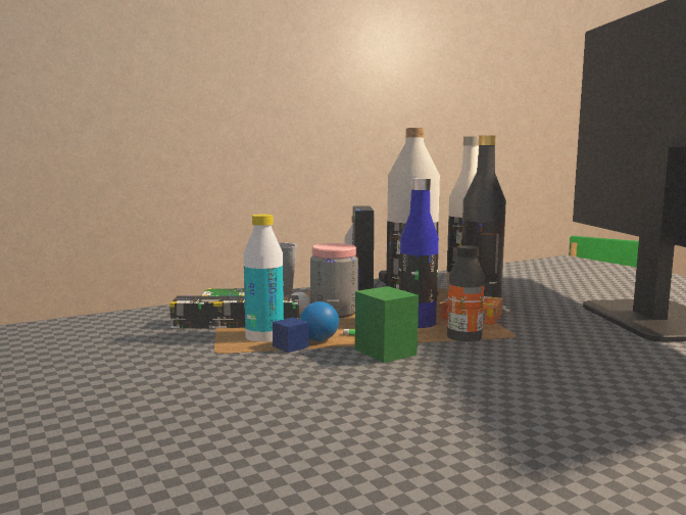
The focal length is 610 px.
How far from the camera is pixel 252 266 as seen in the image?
860mm

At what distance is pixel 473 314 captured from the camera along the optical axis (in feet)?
2.87

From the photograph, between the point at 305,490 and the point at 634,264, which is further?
the point at 634,264

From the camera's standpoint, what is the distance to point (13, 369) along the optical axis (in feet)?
2.50

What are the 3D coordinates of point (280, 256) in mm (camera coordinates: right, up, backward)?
(-90, 1, -873)

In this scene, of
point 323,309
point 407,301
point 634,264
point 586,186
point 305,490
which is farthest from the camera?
point 634,264

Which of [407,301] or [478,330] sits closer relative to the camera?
[407,301]

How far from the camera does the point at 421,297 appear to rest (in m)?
0.94

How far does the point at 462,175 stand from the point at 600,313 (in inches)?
13.81

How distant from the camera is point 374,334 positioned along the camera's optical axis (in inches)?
31.59

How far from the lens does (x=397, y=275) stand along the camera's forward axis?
3.375 feet

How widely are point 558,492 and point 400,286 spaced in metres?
0.50

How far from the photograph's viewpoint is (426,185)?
3.045 ft

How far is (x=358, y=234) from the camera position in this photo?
1091 mm

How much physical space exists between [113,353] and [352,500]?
47.8 cm

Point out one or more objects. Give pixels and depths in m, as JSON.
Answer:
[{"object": "block", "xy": [386, 323], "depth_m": 0.783}, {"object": "bottle", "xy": [466, 296], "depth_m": 0.869}, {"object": "box", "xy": [363, 244], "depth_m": 1.094}]

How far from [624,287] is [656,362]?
0.48 meters

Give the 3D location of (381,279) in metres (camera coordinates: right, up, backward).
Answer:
(0.081, -0.047, -1.285)
